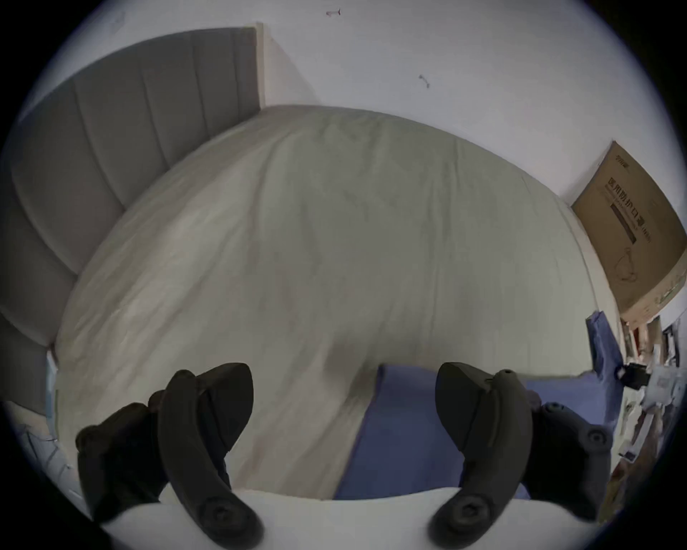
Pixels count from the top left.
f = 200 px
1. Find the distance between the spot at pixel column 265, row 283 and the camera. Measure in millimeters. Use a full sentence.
The depth of the spot at pixel column 265, row 283 is 173 mm.
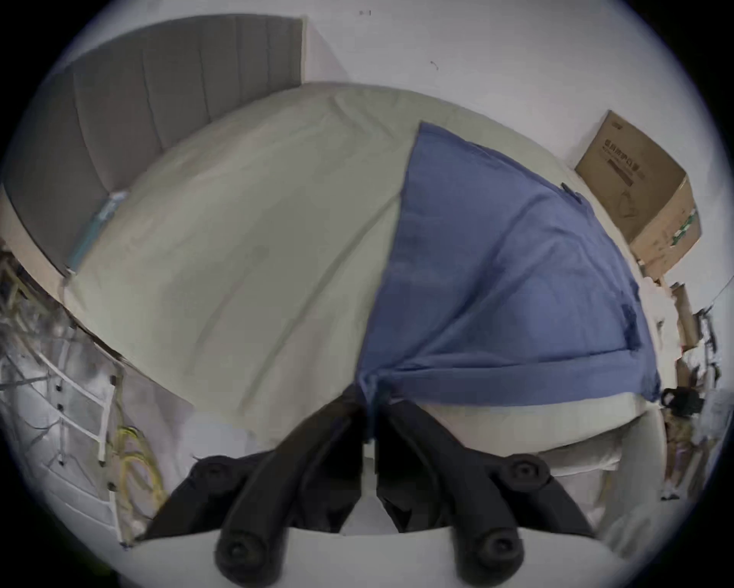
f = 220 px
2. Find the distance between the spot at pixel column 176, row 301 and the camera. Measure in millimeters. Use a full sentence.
The depth of the spot at pixel column 176, row 301 is 126 mm.
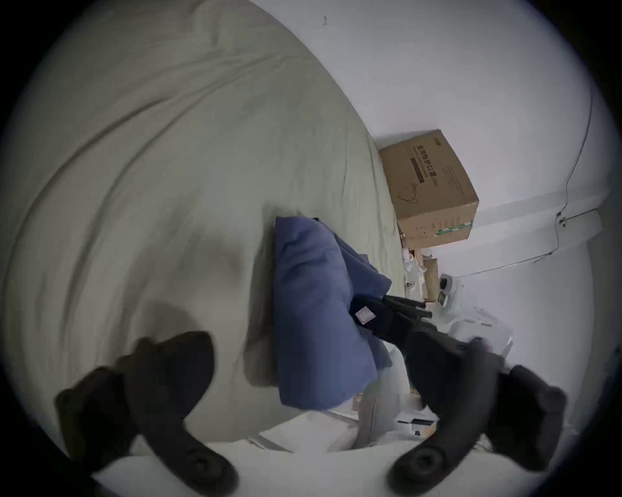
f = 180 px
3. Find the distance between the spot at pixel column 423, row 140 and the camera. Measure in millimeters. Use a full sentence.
The depth of the spot at pixel column 423, row 140 is 953 mm.
